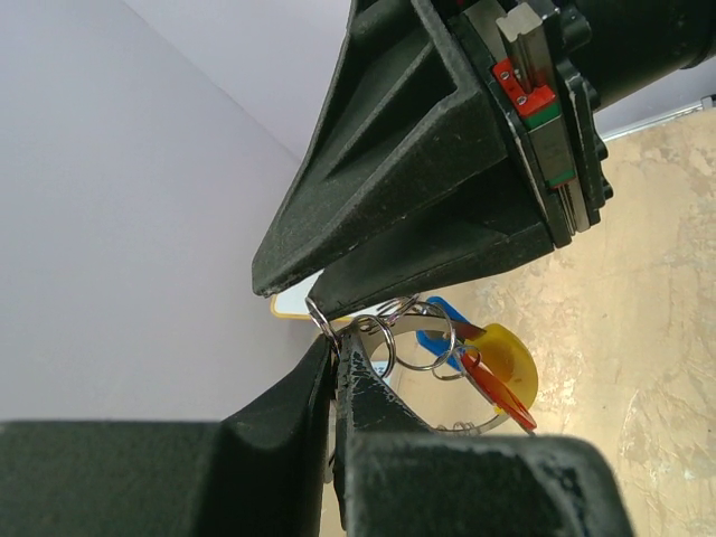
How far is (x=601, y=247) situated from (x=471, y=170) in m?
0.529

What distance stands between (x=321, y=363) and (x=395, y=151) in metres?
0.056

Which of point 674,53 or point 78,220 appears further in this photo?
point 78,220

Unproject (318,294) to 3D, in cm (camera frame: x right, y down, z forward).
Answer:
(-1.5, 0.8, 14.8)

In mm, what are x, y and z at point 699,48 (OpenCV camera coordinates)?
(87, -58, 111)

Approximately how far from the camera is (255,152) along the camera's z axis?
2.735 feet

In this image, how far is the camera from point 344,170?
0.119 metres

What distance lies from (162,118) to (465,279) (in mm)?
718

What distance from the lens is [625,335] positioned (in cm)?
47.7

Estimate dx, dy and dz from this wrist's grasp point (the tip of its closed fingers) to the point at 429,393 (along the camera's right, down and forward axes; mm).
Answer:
(99, 144, 458)

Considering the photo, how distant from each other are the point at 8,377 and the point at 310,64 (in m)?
0.606

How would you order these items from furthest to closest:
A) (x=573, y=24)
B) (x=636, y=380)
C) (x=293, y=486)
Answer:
1. (x=636, y=380)
2. (x=573, y=24)
3. (x=293, y=486)

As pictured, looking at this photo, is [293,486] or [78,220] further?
[78,220]

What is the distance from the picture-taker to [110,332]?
0.596m

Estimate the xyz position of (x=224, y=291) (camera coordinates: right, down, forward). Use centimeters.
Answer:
(-23.5, 3.2, 73.5)

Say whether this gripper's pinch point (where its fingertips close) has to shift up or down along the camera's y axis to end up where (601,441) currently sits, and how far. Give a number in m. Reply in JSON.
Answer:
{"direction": "down", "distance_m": 0.148}

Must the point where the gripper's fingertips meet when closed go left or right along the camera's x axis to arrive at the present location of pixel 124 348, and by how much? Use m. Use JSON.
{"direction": "left", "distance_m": 0.327}

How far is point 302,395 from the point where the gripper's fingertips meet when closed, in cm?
5.7

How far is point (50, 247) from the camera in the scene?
56.1 cm

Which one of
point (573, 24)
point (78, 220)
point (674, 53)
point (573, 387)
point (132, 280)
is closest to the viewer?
point (573, 24)

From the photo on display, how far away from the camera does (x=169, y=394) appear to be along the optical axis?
2.099 feet

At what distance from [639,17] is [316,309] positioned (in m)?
0.118

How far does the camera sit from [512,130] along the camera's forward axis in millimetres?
94

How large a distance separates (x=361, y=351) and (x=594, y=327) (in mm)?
467

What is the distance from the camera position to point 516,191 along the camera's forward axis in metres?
0.127

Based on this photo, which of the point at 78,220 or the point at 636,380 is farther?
the point at 78,220

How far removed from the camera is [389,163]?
3.81 inches
